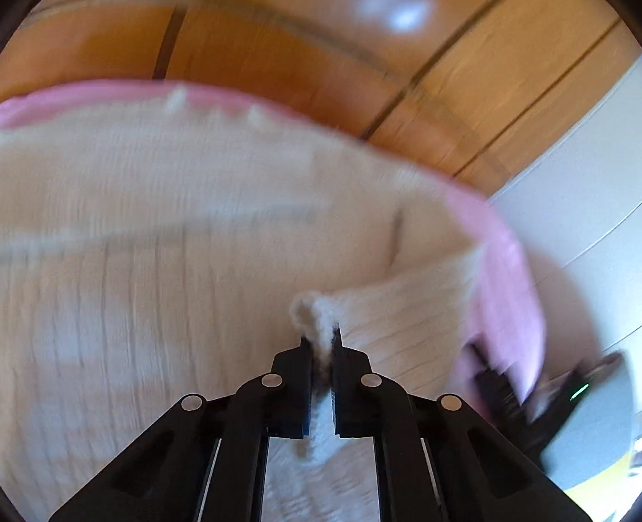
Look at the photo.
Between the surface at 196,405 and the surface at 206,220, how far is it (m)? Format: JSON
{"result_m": 0.13}
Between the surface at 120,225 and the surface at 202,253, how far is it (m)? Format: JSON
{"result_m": 0.06}
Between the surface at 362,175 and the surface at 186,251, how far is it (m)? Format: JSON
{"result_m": 0.22}
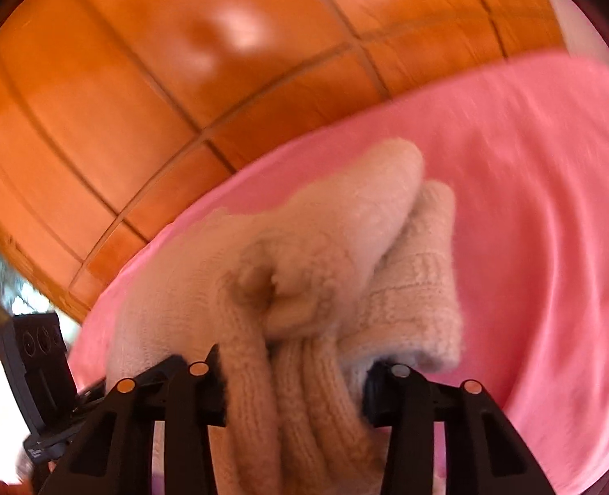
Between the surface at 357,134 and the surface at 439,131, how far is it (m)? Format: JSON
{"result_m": 0.13}
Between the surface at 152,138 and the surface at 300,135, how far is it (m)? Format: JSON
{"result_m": 0.33}
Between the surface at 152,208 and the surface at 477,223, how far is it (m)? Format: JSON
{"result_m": 0.69}
